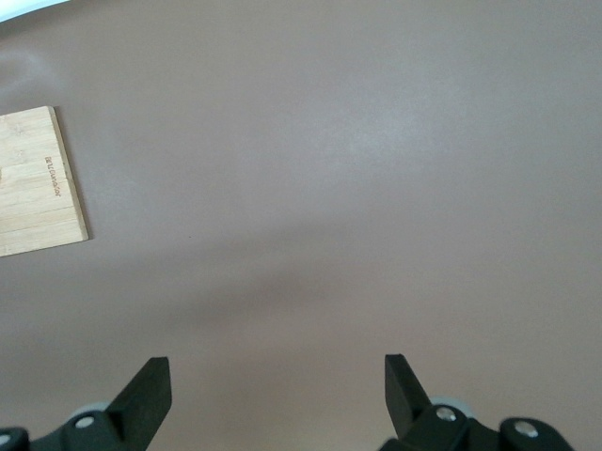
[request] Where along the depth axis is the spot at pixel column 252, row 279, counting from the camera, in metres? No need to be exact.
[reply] ~0.65 metres
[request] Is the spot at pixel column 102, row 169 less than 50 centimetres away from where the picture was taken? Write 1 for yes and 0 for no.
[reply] 0
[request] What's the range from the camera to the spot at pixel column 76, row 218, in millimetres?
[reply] ~635 millimetres
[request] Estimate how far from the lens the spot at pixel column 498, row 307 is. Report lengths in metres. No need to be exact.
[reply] ~0.63 metres
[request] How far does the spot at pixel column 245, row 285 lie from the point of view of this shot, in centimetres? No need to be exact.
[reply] ~65 centimetres
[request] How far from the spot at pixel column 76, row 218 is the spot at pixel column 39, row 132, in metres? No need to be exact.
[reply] ~0.16 metres
